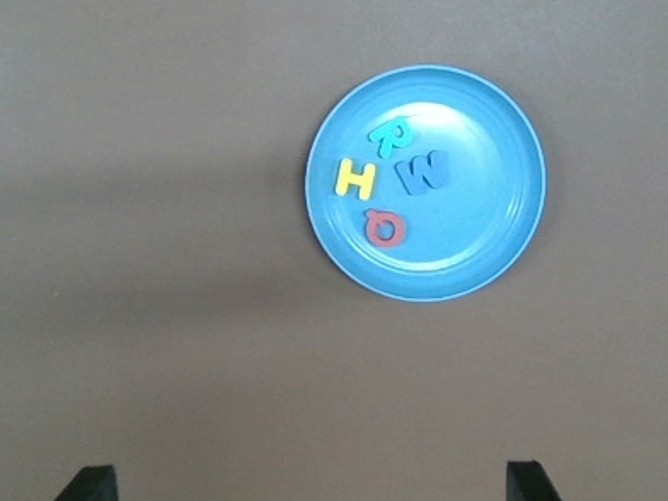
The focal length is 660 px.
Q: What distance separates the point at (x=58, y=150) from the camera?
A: 57.2 cm
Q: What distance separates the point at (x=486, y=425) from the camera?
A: 61.4 cm
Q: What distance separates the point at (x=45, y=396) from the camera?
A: 63.1 cm
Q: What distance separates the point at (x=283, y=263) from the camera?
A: 58.6 cm
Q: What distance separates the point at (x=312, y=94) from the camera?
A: 54.9 cm
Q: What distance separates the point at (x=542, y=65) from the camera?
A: 53.3 cm
